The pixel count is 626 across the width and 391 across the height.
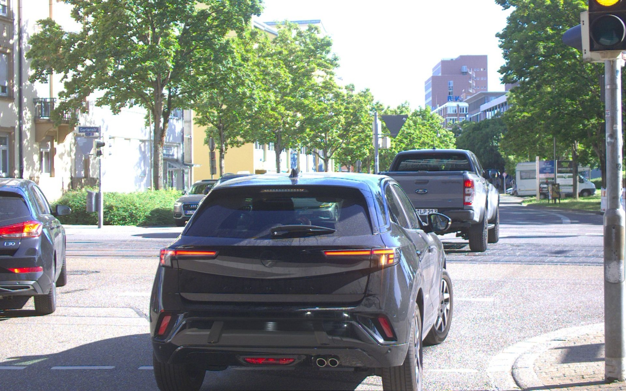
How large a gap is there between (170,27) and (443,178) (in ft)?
83.9

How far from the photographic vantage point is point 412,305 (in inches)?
265

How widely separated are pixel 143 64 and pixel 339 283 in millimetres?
36803

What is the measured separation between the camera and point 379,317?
6758mm

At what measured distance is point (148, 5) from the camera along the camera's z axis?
137 ft

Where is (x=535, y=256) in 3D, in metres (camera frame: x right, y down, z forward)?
(3.74, 1.07, 18.60)

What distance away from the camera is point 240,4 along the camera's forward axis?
45009 mm

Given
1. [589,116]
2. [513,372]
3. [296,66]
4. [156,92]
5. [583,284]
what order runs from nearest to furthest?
[513,372] < [583,284] < [156,92] < [589,116] < [296,66]

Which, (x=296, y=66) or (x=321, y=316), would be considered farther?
(x=296, y=66)

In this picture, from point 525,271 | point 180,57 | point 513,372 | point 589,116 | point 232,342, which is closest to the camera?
point 232,342

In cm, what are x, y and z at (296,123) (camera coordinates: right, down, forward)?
(-92, -427, 6994)

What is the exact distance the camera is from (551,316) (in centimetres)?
1181

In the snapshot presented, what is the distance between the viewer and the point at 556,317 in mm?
11697

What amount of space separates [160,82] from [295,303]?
42.5m

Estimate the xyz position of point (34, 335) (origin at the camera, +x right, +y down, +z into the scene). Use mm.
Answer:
(-2686, 1387, 10862)

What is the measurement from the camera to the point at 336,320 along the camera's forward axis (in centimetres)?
670

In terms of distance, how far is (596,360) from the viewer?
9.21 metres

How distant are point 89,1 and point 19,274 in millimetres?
36008

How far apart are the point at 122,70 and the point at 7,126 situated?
813 centimetres

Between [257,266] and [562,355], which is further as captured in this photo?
[562,355]

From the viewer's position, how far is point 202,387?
7.13m

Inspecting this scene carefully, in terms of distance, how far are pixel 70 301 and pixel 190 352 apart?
22.0 feet
